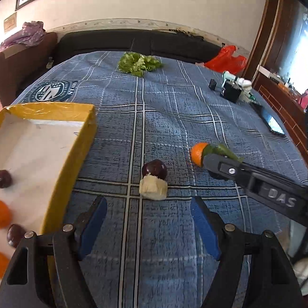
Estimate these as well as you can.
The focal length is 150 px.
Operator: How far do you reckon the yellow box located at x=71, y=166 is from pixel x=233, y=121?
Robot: Approx. 33.1 centimeters
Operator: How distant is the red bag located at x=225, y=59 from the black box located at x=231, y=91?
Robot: Approx. 82.0 centimeters
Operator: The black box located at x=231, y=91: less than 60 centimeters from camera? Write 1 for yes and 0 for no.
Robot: 1
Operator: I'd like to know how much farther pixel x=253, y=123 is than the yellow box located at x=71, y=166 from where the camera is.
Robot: Approx. 17.5 centimeters
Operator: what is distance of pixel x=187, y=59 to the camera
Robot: Approx. 117.6 centimeters
